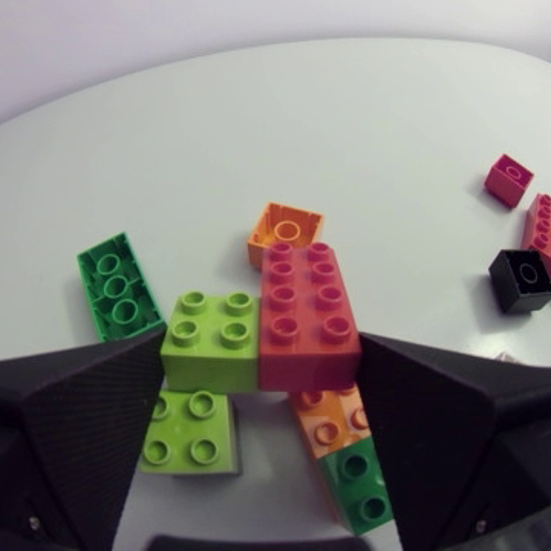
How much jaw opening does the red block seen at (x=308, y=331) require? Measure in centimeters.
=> Just about 3.3 centimeters.
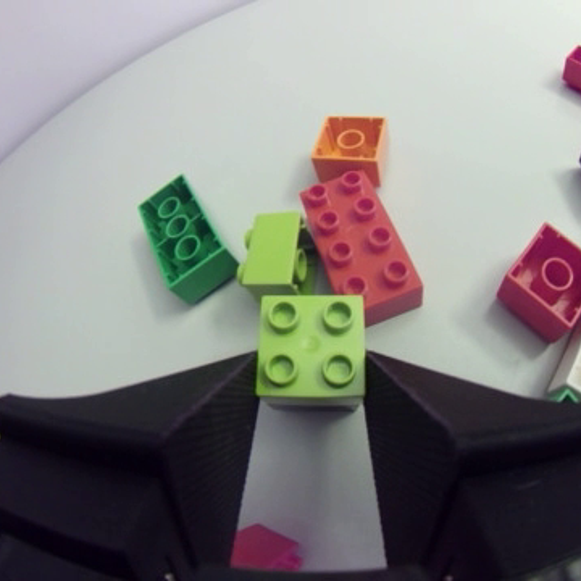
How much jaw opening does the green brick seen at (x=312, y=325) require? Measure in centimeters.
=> Just about 3.2 centimeters.
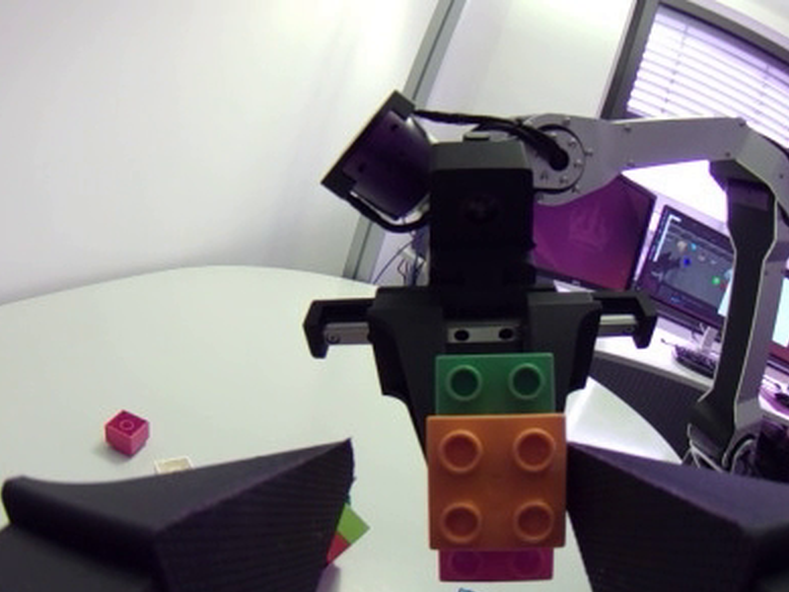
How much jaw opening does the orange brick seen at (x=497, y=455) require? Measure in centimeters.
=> Just about 3.2 centimeters.
